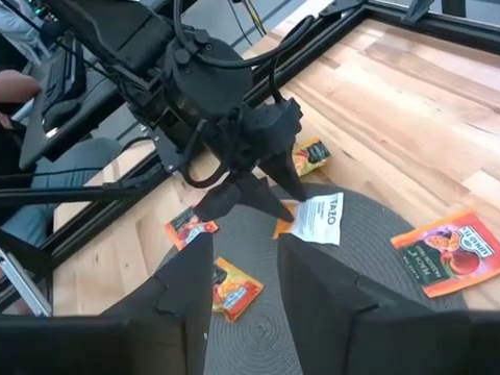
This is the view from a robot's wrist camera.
**Of the grey disc and the orange packet at pixel 455,255, how many sit further right in the photo than the orange packet at pixel 455,255: one or none? Format: JSON**
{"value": "none"}

**To wedge a folded napkin into the gap between the grey disc and the orange packet at pixel 455,255, which side of the orange packet at pixel 455,255 should it go against, from the camera's view: right or left? Format: JSON**
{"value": "left"}

**If you scatter-plot the objects' pixel coordinates on matplotlib's default y-up axes without inverting them, which of the orange packet at pixel 455,255 or the grey disc is plotted lower? Format: JSON**
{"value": "the orange packet"}

**If your eyes travel down the frame, which of the orange packet at pixel 455,255 or the grey disc is the final one they meet? Format: JSON**
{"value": "the grey disc"}

